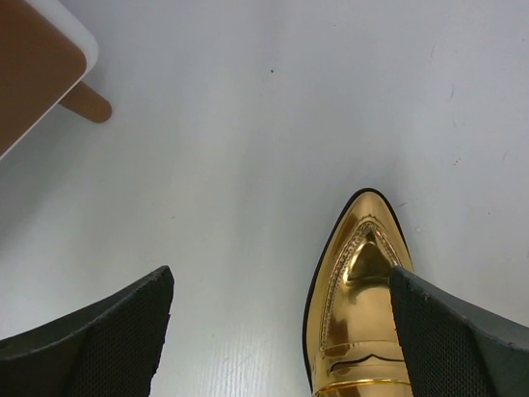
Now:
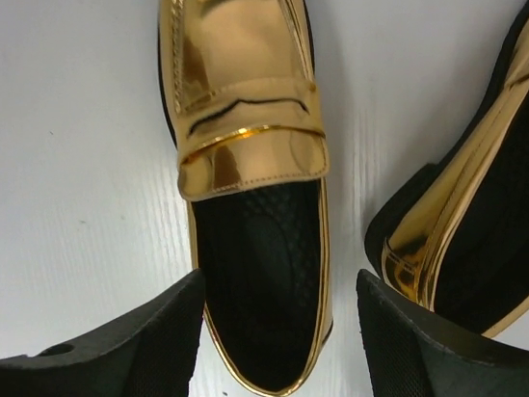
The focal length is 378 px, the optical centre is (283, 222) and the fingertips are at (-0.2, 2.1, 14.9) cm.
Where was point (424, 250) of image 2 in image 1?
out of view
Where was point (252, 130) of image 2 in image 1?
[380, 380]
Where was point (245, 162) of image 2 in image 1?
out of view
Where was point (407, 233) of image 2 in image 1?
out of view
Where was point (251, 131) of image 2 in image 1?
[379, 380]
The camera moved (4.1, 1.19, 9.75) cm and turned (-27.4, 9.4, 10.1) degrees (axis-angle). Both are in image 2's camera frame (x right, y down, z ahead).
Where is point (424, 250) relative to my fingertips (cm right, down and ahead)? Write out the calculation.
In image 1: out of view, so can't triangulate
Depth: about 18.9 cm
Right of the camera = (x - centre x) * depth / focal length = (424 - 283) * 18.9 / 378 = 7.0 cm
Down from the camera = (y - centre y) * depth / focal length = (250 - 222) * 18.9 / 378 = 1.4 cm
Offset = (right, down, depth) - fingertips = (7.0, 1.4, 18.9) - (-0.2, 2.1, 14.9) = (7.2, -0.7, 4.0) cm
Would the fingertips close on that exact spot? no
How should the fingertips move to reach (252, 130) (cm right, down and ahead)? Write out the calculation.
In image 1: (380, 380)
Lens distortion: small
Corrected for the turn = (380, 380) rotated by (27.4, -9.4, -10.1) degrees = (319, 178)
Shift in x = 319 - 252 = 67 px
Pixels from centre = 319 - 283 = 36 px
Depth = (focal length * move right - pixels from centre * move ahead) / shift = (378 * 4.1 - 36 * 9.75) / 67 = (1549.8 - 351) / 67 = 1198.8 / 67 = 17.9 cm
Right of the camera = (x - centre x) * depth / focal length = (252 - 283) * 17.9 / 378 = -1.5 cm
Down from the camera = (y - centre y) * depth / focal length = (130 - 222) * 17.9 / 378 = -4.4 cm
Offset = (right, down, depth) - fingertips = (-1.5, -4.4, 17.9) - (-0.2, 2.1, 14.9) = (-1.3, -6.5, 3.0) cm
Would the fingertips close on that exact spot? no
